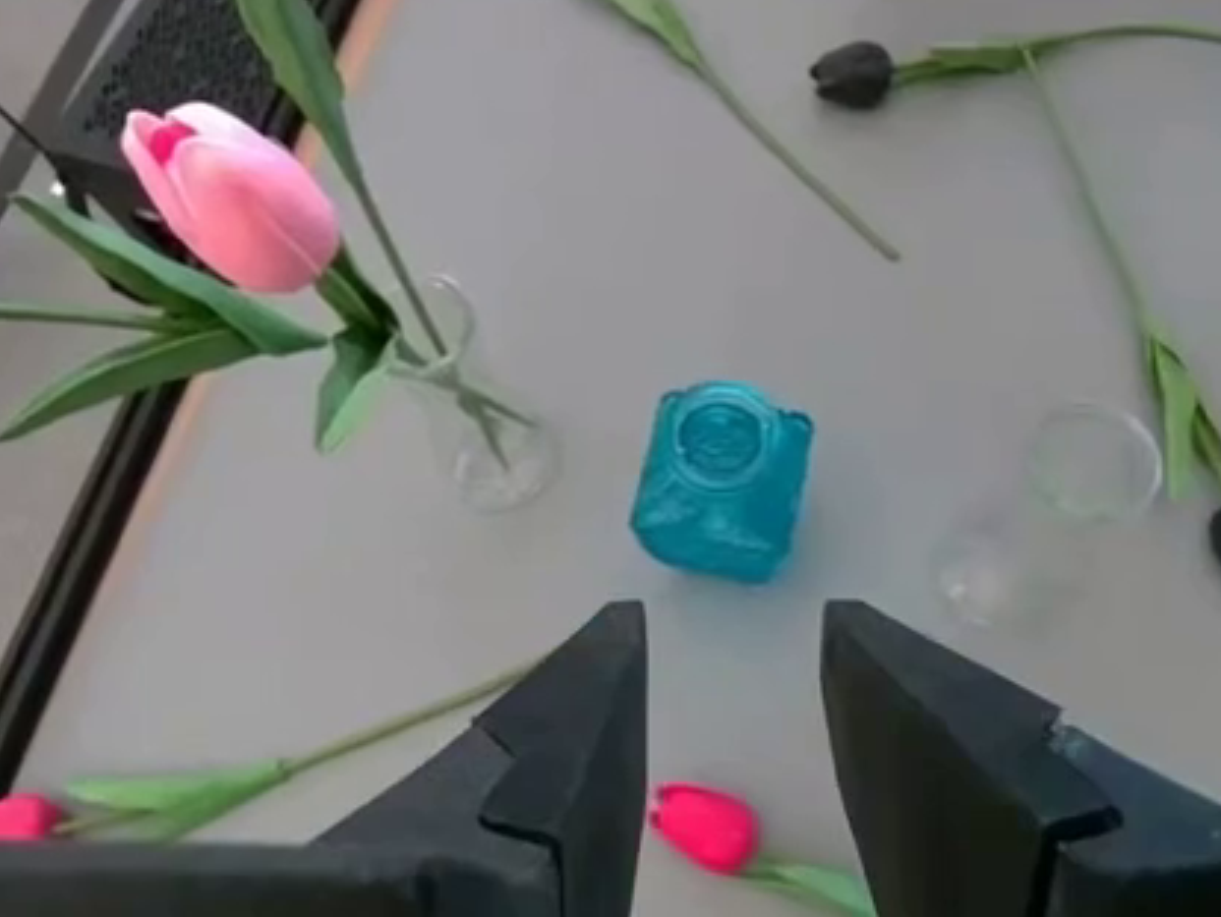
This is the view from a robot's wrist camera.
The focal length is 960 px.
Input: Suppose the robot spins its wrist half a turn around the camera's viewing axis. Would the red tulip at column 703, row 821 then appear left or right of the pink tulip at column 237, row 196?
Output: left
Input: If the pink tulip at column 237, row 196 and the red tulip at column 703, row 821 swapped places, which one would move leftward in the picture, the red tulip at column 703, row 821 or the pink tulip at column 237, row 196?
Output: the red tulip
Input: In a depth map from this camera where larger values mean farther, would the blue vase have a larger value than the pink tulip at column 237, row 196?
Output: yes
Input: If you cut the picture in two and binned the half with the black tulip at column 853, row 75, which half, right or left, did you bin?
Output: right
